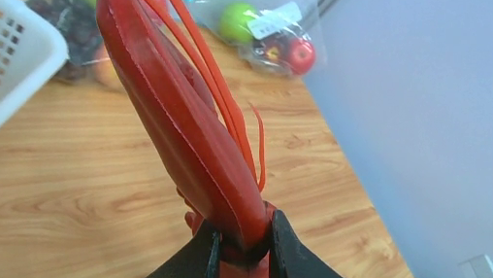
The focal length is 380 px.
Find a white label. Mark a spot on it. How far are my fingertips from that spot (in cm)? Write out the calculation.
Where the fingertips would meet: at (247, 223), depth ≈ 14.9 cm
White label: at (277, 19), depth ≈ 74.1 cm
Ahead = object depth − fingertip depth = 74.1 − 14.9 = 59.2 cm
Right of the fingertips ≈ 5.4 cm
Down from the fingertips ≈ -31.6 cm
Straight-line distance = √(ahead² + right² + down²) = √(59.2² + 5.4² + (-31.6)²) = 67.3 cm
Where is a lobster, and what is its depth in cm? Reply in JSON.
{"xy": [206, 154], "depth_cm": 10.6}
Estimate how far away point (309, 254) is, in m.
0.099
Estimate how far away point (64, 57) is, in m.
0.369
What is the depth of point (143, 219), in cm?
45.2
